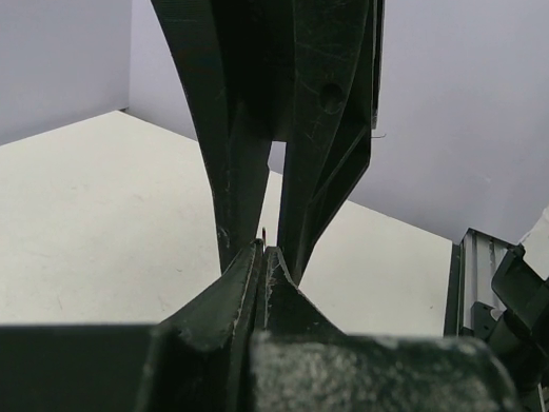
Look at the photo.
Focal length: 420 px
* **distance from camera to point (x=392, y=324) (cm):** 49.5
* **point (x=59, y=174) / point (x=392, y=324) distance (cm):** 51.3
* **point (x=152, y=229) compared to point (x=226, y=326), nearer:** point (x=226, y=326)
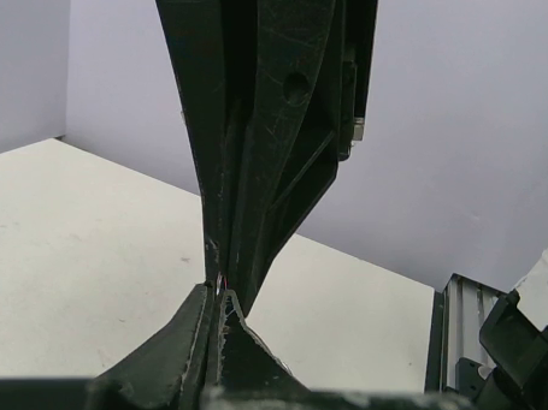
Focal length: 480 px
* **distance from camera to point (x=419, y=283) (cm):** 71.1
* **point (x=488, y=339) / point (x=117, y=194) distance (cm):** 53.7
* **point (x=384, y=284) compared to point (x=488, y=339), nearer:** point (x=488, y=339)
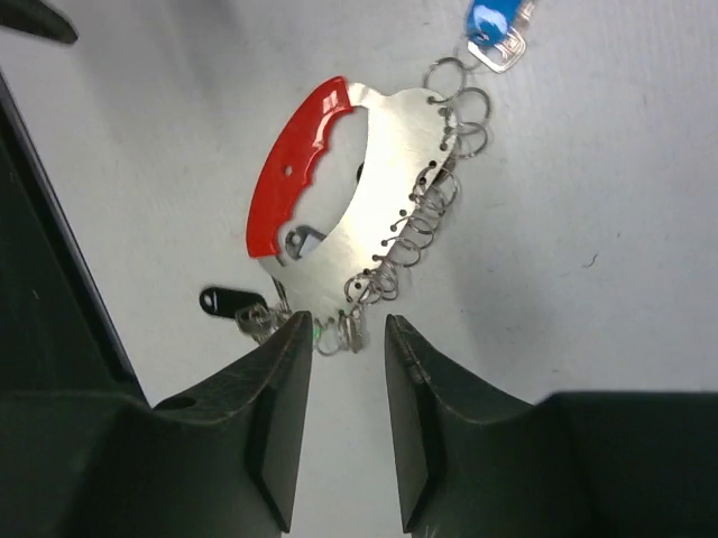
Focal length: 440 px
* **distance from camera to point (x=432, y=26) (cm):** 22.3
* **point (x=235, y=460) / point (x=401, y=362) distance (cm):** 6.0
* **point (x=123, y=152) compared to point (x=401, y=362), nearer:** point (x=401, y=362)
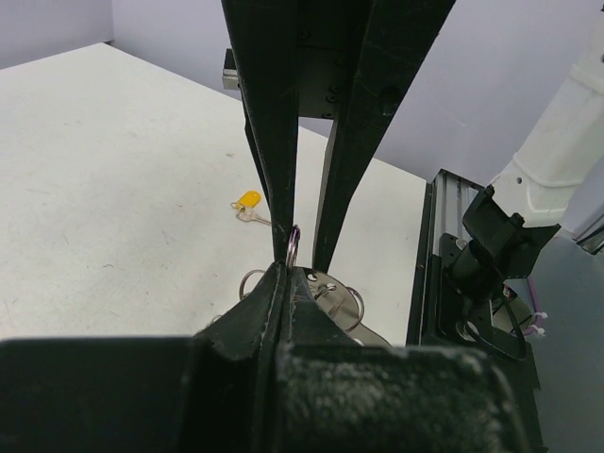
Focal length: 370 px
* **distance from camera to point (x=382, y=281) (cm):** 47.0
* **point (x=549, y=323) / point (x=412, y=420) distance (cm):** 58.6
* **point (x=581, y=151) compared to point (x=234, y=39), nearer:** point (x=234, y=39)
